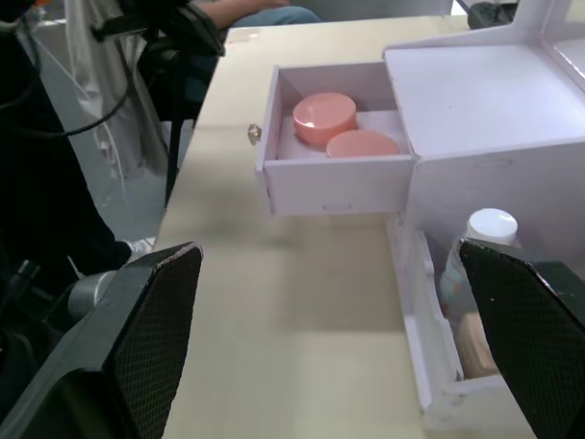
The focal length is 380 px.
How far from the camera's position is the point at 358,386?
25.3 centimetres

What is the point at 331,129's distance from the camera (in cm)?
30.6

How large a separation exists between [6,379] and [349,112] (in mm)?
349

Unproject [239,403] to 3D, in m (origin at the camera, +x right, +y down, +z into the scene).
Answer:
(-0.035, 0.122, 0.253)

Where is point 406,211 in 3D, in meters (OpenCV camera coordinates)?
(0.076, -0.006, 0.253)

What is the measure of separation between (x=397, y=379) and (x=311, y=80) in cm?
25.6

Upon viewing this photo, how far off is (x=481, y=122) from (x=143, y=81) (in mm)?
1108

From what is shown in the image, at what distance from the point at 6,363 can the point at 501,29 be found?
489 millimetres

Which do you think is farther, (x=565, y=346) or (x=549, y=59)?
(x=549, y=59)

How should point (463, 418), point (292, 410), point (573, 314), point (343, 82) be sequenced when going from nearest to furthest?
point (573, 314) < point (463, 418) < point (292, 410) < point (343, 82)

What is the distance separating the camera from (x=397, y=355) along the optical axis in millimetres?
265

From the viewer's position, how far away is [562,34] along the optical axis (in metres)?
0.30

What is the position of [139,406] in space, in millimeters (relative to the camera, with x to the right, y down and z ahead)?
(-26, 32, 65)

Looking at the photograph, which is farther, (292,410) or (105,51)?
(105,51)

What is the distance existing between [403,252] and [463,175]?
75 millimetres

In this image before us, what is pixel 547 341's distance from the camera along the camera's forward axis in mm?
68

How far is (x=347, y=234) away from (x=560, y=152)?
0.17 m

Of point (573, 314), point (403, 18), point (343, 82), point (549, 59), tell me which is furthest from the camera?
point (403, 18)

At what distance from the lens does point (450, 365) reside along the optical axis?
0.634ft

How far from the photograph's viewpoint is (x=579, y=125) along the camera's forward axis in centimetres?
22.4

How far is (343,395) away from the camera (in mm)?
250

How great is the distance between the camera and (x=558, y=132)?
222 millimetres
